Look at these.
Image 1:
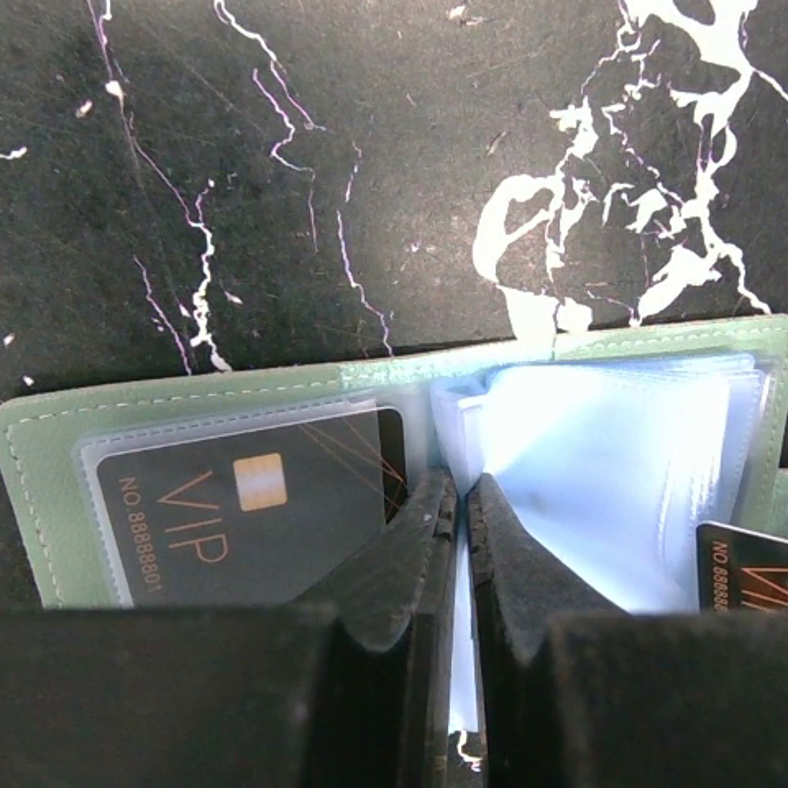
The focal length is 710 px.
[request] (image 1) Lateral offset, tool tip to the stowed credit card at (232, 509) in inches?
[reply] left: 1.7
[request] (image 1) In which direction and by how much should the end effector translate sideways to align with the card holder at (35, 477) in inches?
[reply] left: 3.0
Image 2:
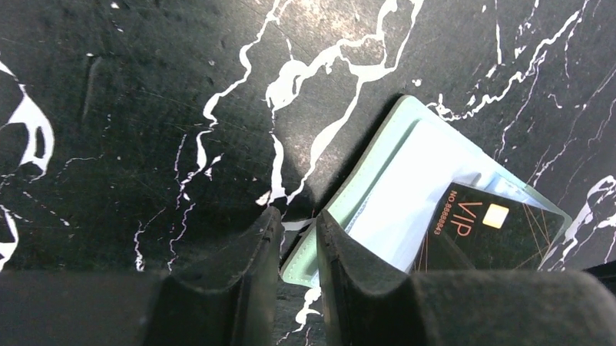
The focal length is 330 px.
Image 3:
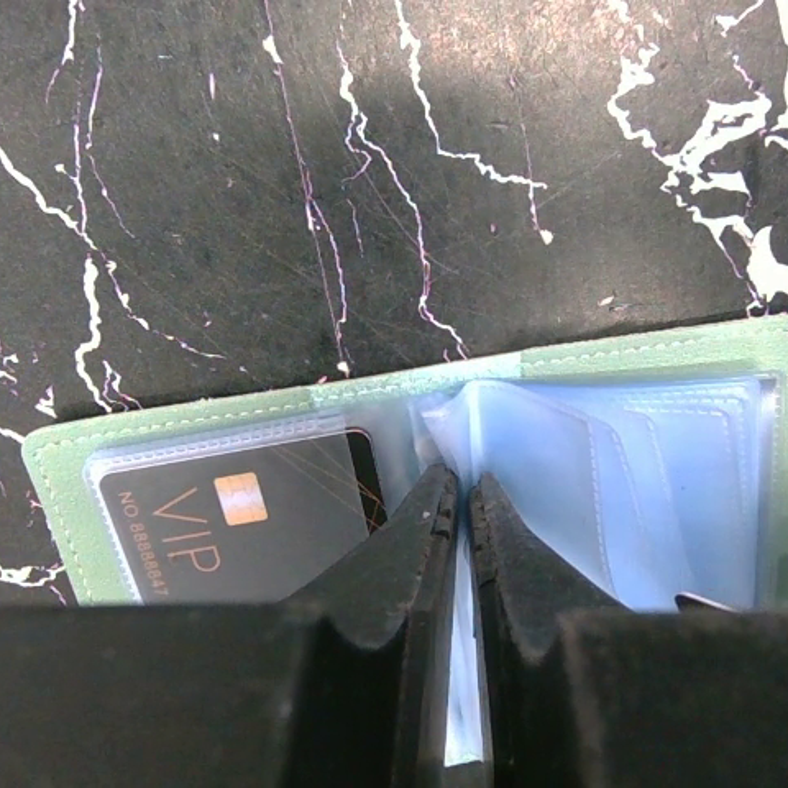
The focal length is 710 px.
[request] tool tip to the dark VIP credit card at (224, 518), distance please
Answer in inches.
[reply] 2.0
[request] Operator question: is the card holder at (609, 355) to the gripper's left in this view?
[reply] Nope
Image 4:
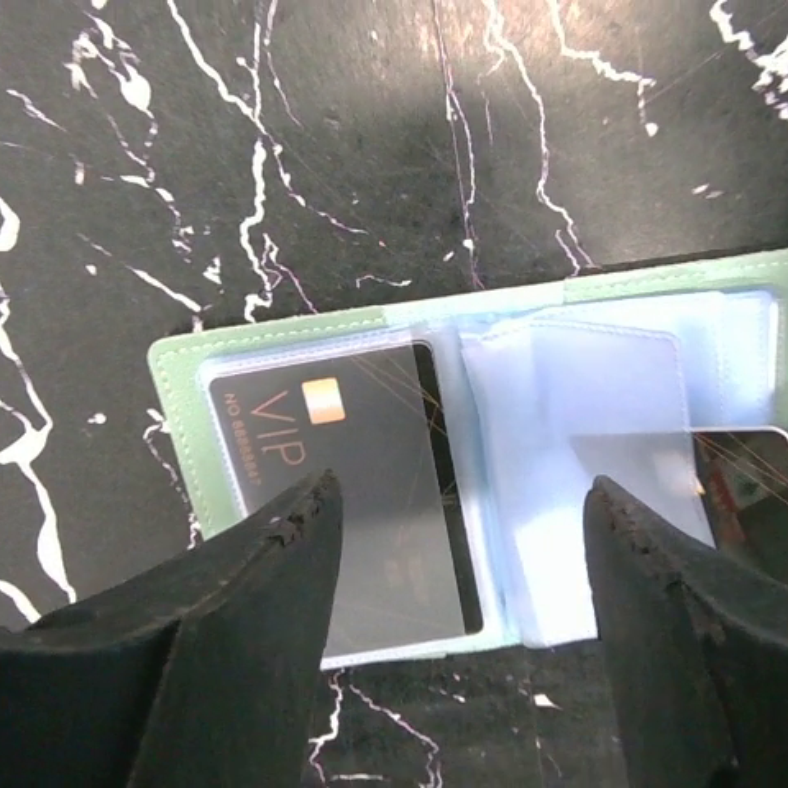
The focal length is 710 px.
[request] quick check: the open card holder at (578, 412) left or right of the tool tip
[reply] right
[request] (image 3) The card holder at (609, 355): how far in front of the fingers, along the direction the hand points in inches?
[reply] 0.7
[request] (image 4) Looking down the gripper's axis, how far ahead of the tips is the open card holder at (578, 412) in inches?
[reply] 1.1
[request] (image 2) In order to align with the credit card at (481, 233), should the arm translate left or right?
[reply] right
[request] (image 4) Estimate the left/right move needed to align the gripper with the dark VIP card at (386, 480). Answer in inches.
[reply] left: 0.8
